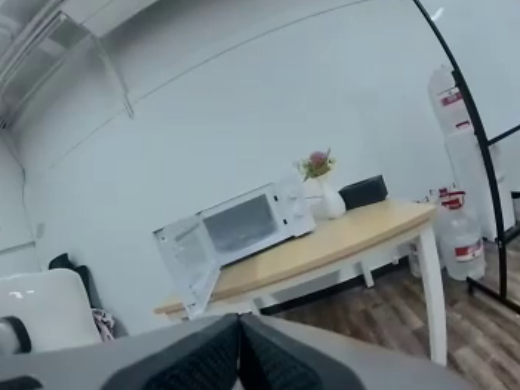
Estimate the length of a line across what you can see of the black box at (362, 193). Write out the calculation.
True size ≈ 20.1 cm
Opposite edges: (343, 200), (386, 186)
Apparent size = √((386 − 343)² + (200 − 186)²) = 45 px
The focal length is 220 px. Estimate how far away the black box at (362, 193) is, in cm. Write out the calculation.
Depth = focal length × true size / apparent size = 220 × 20.1 / 45 = 98.3 cm
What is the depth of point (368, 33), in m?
1.416
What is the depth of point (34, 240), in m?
2.200
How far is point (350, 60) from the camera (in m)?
1.476
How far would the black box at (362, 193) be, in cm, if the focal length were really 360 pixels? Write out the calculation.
Depth = focal length × true size / apparent size = 360 × 20.1 / 45 = 160.8 cm
